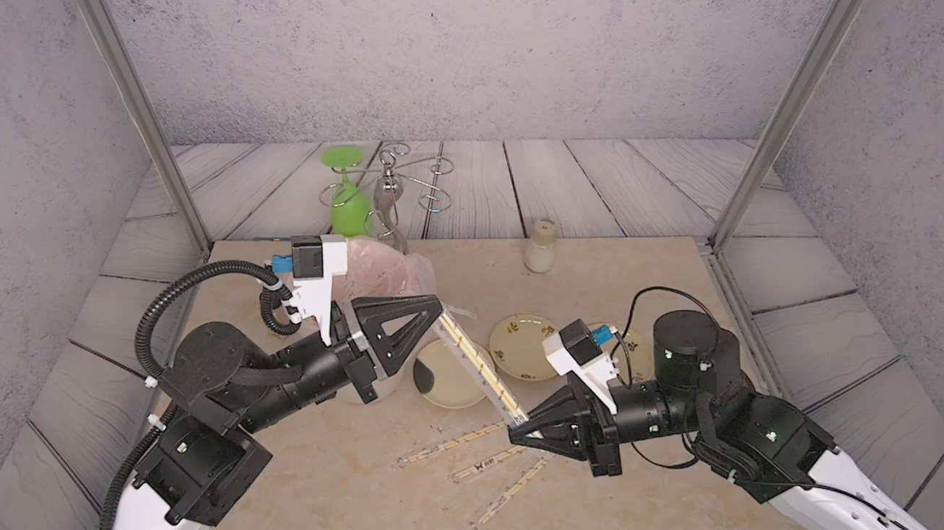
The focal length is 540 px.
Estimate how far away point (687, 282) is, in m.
1.17
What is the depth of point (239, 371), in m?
0.40
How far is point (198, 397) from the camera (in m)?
0.40
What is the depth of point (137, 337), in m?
0.38
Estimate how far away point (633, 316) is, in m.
0.49
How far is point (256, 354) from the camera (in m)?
0.43
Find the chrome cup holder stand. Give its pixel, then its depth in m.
(390, 176), 0.924 m
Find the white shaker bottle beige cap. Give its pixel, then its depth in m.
(540, 255), 1.166 m
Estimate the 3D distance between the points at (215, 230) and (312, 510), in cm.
69.5
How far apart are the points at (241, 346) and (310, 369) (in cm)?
7.8
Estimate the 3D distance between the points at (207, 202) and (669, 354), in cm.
102.0
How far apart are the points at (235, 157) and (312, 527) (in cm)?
71.7
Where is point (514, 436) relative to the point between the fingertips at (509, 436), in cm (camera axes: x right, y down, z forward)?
0.4, -0.1, -0.5
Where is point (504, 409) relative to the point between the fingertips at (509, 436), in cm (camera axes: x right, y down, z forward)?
-0.7, -3.1, -1.1
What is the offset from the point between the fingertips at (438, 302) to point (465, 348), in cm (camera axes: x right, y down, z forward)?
2.7, 4.5, 1.6
